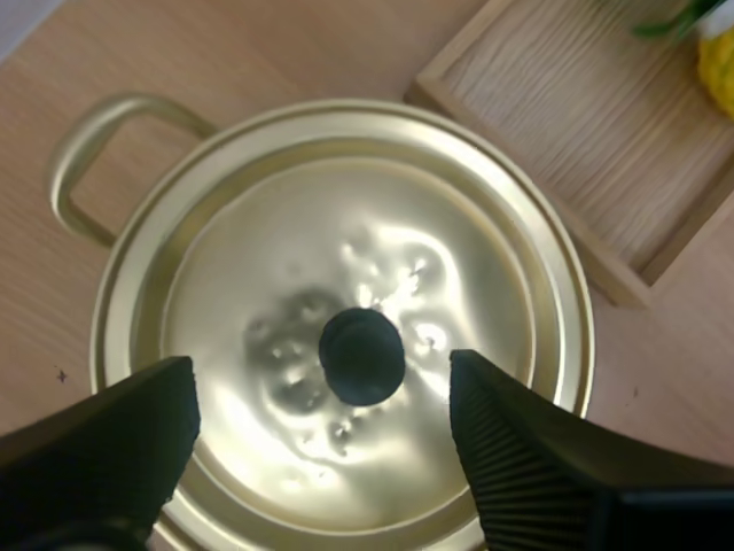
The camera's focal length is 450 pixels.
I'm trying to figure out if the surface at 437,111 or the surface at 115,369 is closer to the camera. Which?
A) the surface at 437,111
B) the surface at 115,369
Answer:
B)
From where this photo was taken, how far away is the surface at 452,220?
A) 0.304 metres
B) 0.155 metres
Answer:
B)
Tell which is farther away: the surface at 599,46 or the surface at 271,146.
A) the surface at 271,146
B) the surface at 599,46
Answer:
B)
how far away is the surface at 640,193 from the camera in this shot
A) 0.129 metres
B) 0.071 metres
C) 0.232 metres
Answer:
C)
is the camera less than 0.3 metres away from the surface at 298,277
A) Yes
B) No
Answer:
A)
